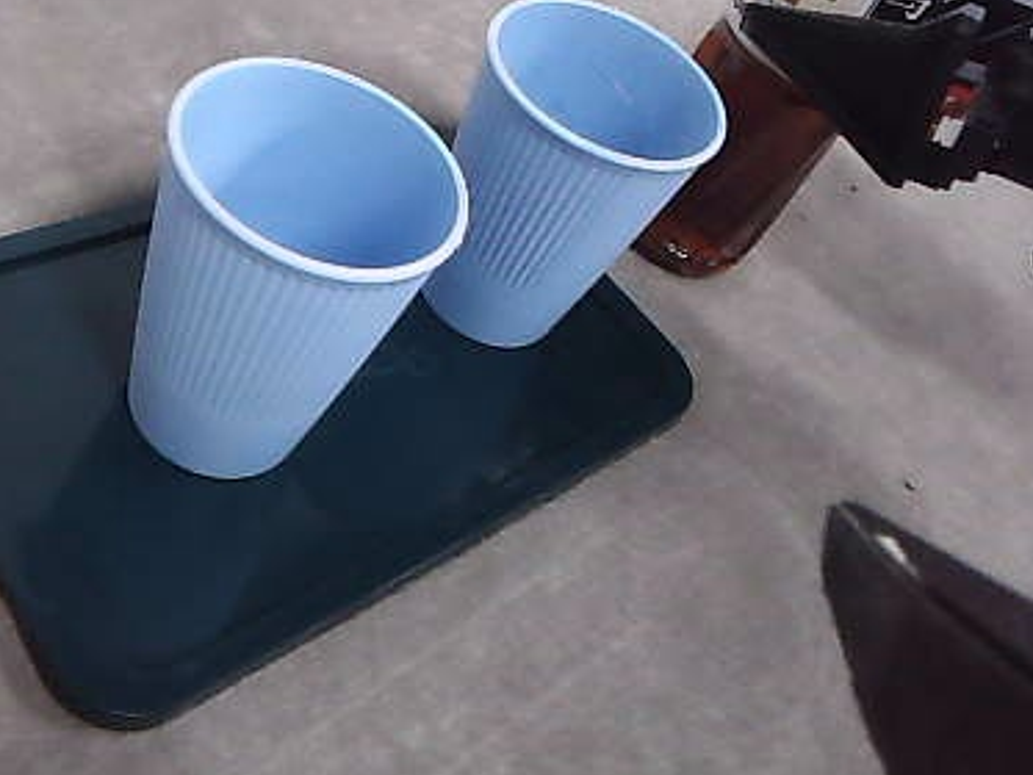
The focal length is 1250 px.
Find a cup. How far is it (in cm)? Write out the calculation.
Location: (544, 172)
Edge pixels: (471, 100), (628, 244)
Size in the image = √((628 − 471)² + (244 − 100)²) = 213 px
Physical size ≈ 7.1 cm
Depth = focal length × physical size / size in the image = 1250 × 7.1 / 213 = 41.7 cm
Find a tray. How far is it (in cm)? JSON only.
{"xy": [156, 582], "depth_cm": 35.2}
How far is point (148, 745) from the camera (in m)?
0.324
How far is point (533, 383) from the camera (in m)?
0.457
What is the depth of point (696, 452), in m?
0.464
